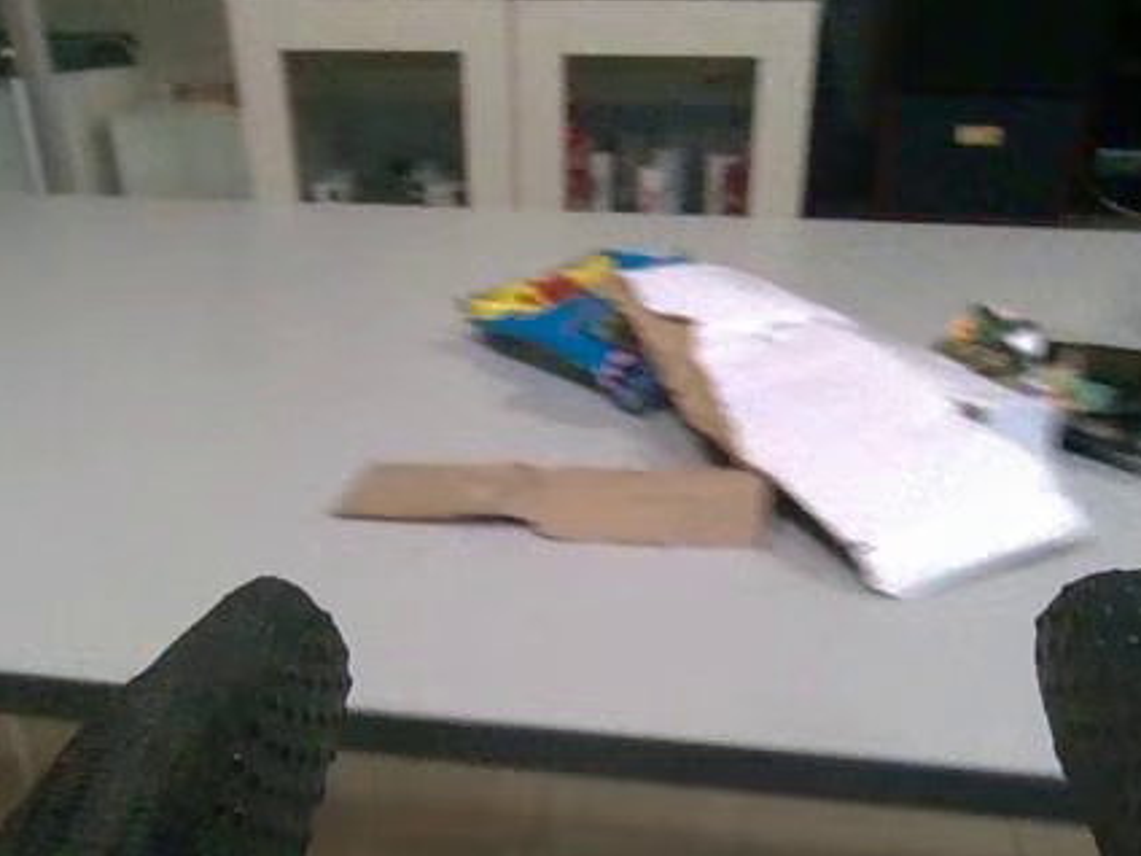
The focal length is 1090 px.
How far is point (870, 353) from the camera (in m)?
0.474
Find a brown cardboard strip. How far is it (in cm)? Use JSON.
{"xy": [590, 504], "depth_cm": 40.9}
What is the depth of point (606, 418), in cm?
48.6
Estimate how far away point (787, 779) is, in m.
0.283
